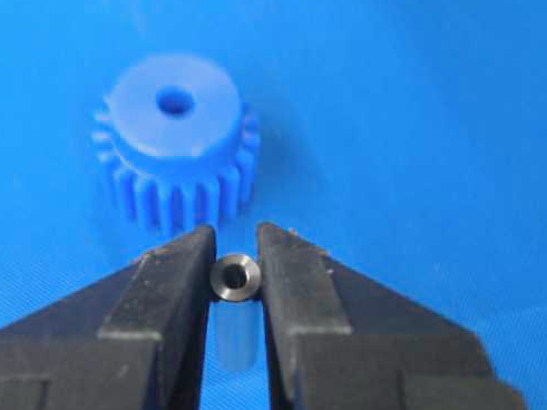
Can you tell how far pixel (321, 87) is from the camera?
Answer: About 0.331 m.
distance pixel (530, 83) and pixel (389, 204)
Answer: About 0.102 m.
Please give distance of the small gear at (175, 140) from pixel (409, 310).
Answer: About 0.174 m.
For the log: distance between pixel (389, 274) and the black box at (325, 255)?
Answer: This photo doesn't show any black box.
